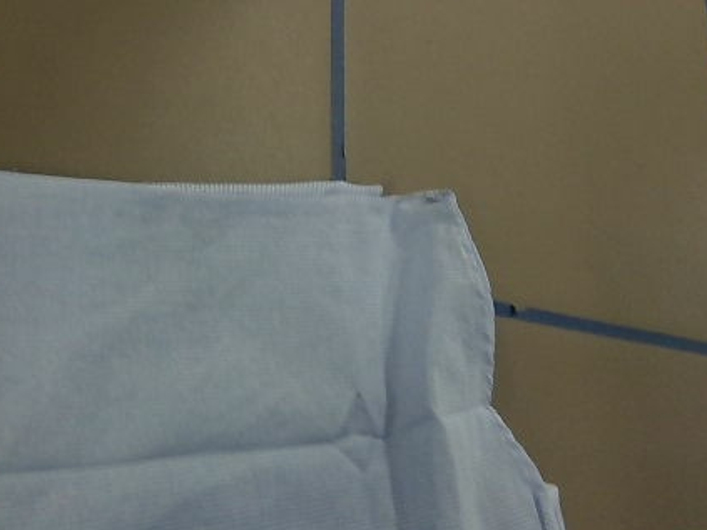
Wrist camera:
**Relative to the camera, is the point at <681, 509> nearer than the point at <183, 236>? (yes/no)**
No.

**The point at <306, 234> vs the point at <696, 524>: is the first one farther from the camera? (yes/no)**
No.

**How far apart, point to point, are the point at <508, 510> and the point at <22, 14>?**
15 inches.

